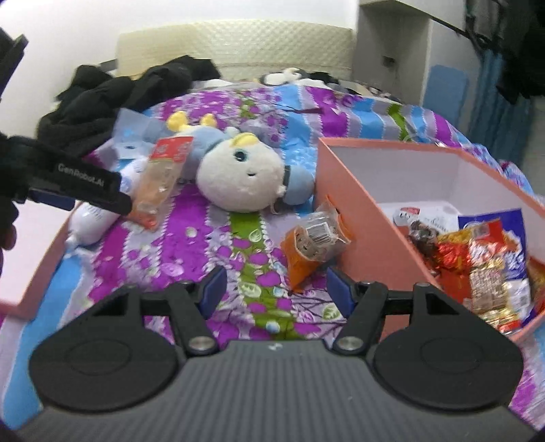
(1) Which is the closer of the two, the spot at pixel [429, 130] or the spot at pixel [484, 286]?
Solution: The spot at pixel [484, 286]
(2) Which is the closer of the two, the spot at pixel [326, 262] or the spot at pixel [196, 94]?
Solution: The spot at pixel [326, 262]
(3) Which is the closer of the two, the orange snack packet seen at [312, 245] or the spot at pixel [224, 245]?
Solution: The orange snack packet seen at [312, 245]
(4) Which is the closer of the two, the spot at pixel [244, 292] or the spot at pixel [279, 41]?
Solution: The spot at pixel [244, 292]
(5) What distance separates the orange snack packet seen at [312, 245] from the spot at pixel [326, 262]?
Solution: Around 2.1 in
